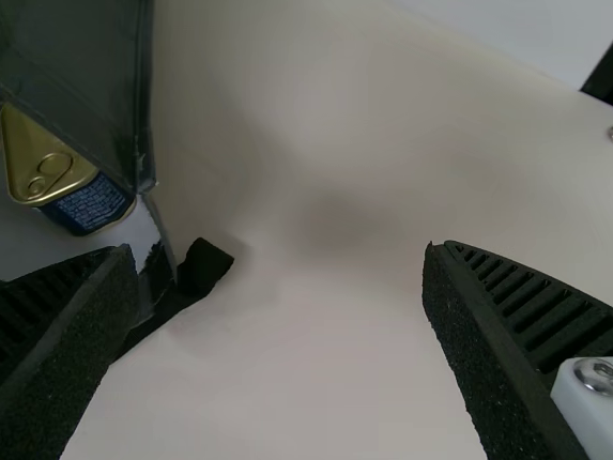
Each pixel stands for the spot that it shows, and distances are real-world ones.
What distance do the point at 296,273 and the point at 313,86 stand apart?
0.143 meters

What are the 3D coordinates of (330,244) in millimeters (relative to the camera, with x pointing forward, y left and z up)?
(263, -15, -9)

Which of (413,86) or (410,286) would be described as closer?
(410,286)

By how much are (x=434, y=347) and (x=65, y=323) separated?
0.198 m

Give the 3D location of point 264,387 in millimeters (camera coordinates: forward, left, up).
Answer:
(237, 23, -89)

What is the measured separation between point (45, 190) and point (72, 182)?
0.052 ft

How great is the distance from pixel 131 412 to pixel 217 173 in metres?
0.158

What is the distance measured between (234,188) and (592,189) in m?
0.227

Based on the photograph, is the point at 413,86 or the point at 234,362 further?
the point at 413,86

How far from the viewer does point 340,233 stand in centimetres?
26.5

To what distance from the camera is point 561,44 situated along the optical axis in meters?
0.266

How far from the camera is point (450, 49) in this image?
0.308 metres

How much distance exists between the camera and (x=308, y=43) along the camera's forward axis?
326 mm

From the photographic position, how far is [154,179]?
16.9 cm

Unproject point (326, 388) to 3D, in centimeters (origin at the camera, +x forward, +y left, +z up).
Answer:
(23.2, -1.1, -8.8)

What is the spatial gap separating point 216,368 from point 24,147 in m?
0.179

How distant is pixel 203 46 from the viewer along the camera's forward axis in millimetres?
339

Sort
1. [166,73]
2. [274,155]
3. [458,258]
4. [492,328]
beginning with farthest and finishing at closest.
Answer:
[166,73] > [274,155] > [458,258] > [492,328]

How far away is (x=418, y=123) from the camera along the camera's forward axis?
288 mm

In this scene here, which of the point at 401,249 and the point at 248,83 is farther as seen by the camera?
the point at 248,83

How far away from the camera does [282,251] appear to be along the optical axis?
0.266 meters

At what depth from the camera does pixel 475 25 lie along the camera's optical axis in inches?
11.77

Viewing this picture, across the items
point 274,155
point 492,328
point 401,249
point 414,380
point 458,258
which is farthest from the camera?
point 274,155
